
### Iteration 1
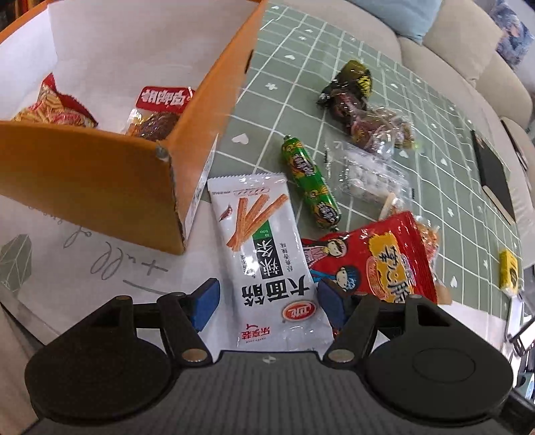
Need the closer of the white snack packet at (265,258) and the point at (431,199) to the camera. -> white snack packet at (265,258)
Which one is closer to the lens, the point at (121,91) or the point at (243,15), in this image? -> point at (243,15)
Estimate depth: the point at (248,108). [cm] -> 23.8
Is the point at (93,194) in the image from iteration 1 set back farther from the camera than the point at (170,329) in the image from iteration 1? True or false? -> true

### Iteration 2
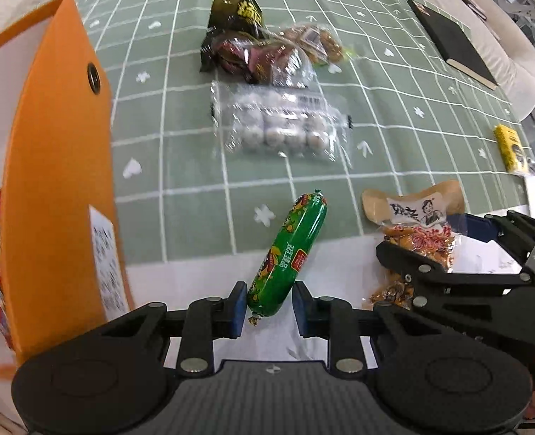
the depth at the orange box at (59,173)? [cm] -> 9.2
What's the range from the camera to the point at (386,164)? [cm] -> 21.1
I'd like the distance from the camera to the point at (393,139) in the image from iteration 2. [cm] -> 22.0

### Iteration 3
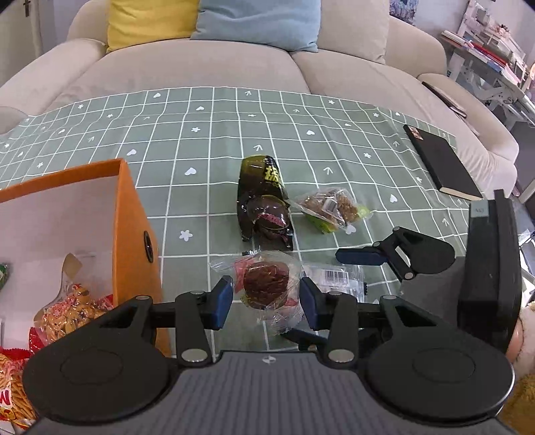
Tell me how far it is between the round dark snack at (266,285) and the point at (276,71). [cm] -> 59.0
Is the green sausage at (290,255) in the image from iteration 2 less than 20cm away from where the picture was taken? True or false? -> true
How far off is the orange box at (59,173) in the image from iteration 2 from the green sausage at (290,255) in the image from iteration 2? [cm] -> 12.7
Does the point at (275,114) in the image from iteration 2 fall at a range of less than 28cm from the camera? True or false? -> true
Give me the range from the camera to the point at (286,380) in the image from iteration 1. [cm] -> 5.1
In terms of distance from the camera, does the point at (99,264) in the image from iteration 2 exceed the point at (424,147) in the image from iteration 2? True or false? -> false
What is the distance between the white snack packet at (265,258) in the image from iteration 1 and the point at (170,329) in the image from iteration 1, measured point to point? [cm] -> 9.7
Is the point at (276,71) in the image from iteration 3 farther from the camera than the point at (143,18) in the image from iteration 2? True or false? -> true
